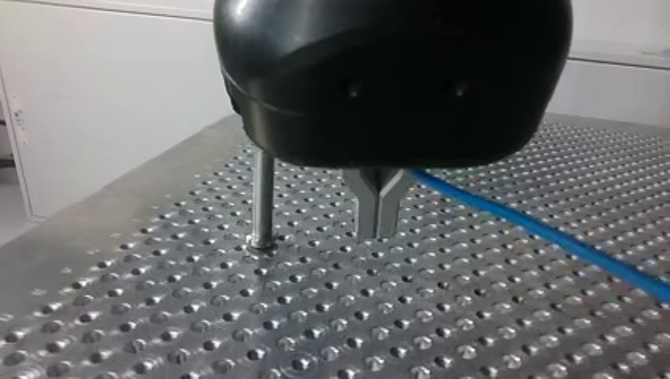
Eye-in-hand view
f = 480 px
Where along the depth axis is the spot at 425,319, counting from the camera?
Answer: 24.4 cm
the spot at 280,225 vs the spot at 147,98, which is further away
Answer: The spot at 147,98
In this image, is the spot at 470,281 over 12 cm away from the camera? Answer yes or no.
Answer: Yes
How far is the spot at 117,114 located from the spot at 425,319?
Answer: 131.4 cm
